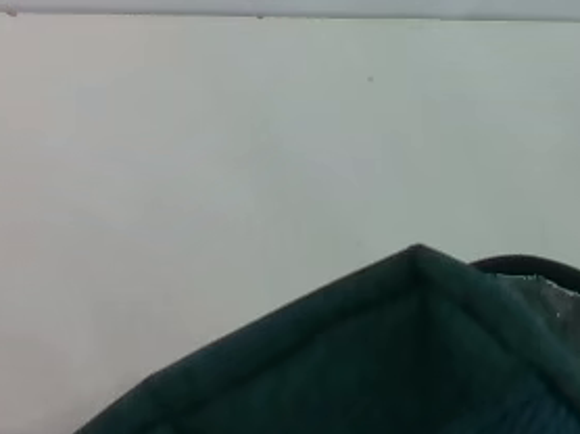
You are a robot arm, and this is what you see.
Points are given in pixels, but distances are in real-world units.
the point at (x=439, y=101) to the point at (x=159, y=140) dist:
195mm
depth gap the point at (x=357, y=245) vs the point at (x=103, y=293):
97mm
farther object (the point at (x=553, y=15) | the point at (x=572, y=182)):
The point at (x=553, y=15)
real distance the point at (x=553, y=15) to the point at (x=103, y=190):
404mm
